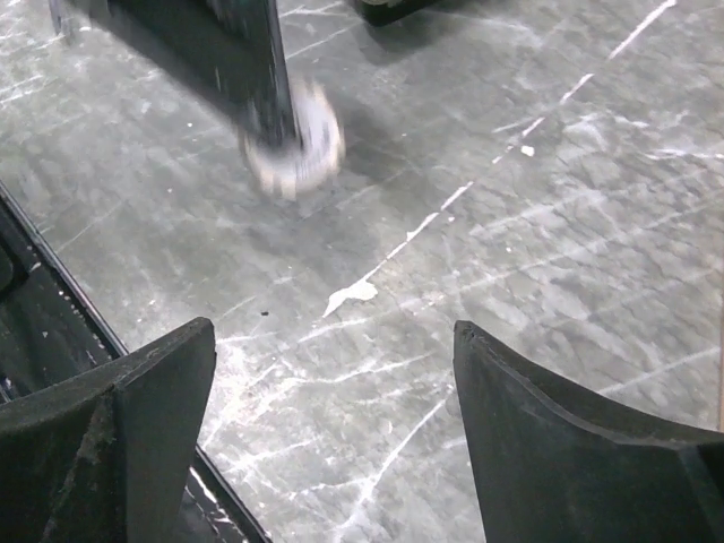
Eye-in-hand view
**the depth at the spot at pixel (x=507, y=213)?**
around 28.4 cm

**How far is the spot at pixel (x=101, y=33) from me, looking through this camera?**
around 32.8 cm

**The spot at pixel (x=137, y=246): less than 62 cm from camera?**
yep

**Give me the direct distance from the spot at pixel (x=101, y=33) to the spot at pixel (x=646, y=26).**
around 35.1 cm

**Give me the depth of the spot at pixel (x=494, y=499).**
around 10.6 cm

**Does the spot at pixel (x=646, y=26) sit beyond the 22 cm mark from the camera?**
yep

